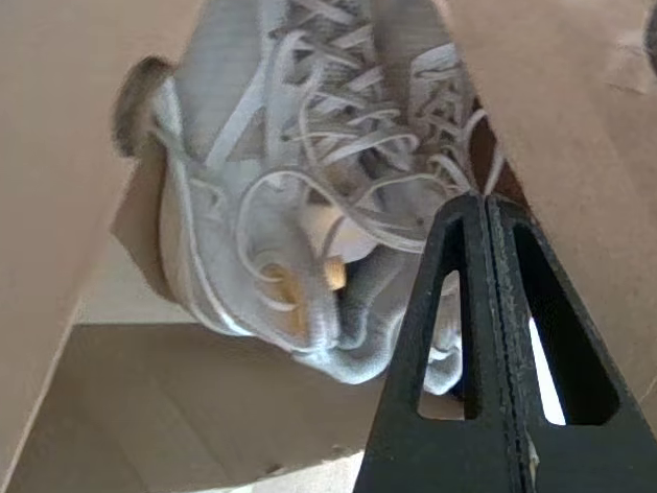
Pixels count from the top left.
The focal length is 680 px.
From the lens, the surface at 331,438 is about 369 mm away.
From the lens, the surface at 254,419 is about 358 mm away.
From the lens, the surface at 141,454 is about 305 mm away.
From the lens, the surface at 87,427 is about 306 mm away.
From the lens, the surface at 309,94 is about 282 mm away.
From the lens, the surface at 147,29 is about 187 mm away.
